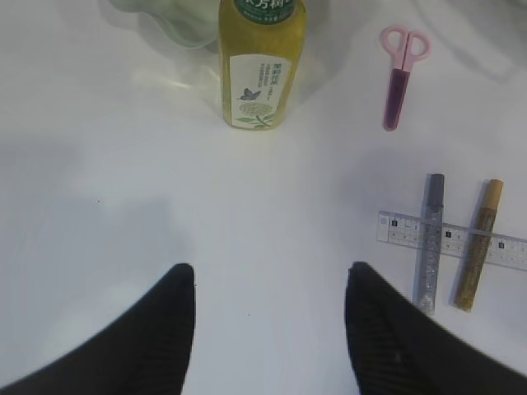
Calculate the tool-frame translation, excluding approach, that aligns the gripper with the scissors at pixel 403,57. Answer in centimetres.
It's 14.5 cm to the right and 4.4 cm up.
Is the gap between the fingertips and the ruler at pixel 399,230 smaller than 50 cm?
Yes.
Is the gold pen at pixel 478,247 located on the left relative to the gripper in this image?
No.
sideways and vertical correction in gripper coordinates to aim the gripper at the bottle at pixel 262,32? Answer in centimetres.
The sideways and vertical offset from the gripper's axis to the bottle at pixel 262,32 is 0.5 cm to the left and 7.0 cm up.
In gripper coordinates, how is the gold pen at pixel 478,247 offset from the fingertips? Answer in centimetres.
The fingertips will meet the gold pen at pixel 478,247 after a gripper-frame move of 19.2 cm to the right, 11.4 cm down and 22.8 cm forward.
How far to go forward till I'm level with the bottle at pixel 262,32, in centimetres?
Estimated 18.1 cm.
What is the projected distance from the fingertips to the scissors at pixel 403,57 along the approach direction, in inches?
Roughly 14.0 in ahead of the tips.
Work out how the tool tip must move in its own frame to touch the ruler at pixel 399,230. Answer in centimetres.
Using the gripper's own axes, the move from the fingertips to the ruler at pixel 399,230 is 12.3 cm to the right, 10.3 cm down and 23.9 cm forward.
